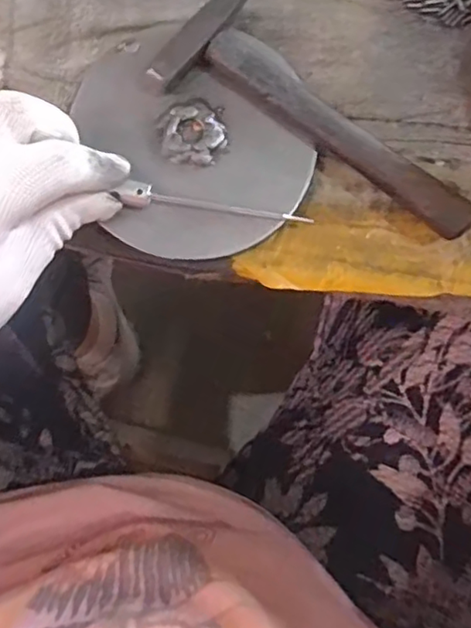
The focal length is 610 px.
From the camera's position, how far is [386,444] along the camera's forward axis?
0.428m

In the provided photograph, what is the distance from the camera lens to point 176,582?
13.03 inches

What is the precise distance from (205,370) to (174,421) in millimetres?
79

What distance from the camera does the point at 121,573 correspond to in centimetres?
34.3

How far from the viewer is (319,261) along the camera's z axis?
309mm

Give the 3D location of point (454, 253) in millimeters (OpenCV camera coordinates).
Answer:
(111, -33, 312)

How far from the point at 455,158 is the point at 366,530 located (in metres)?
0.253

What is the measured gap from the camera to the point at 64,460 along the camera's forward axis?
1.560 ft

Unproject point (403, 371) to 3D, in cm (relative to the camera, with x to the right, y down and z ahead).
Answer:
(11.0, 3.4, 41.7)

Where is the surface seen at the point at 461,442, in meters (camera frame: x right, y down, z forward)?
(0.144, 0.077, 0.417)

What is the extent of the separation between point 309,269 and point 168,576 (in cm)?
16.9

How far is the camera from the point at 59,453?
1.554 ft

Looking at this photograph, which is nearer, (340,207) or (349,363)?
(340,207)

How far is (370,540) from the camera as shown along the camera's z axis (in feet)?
1.431

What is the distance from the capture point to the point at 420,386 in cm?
41.4

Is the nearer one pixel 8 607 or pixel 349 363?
pixel 8 607

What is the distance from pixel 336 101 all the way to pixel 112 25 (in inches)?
5.11

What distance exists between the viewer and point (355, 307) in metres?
0.451

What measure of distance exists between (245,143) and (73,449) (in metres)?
0.286

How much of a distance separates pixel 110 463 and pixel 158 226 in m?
0.264
